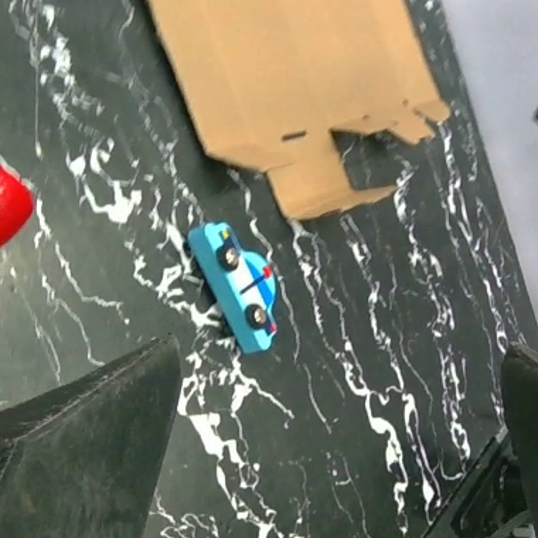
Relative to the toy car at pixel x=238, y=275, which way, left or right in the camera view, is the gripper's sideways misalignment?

Right

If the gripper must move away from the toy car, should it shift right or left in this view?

Right

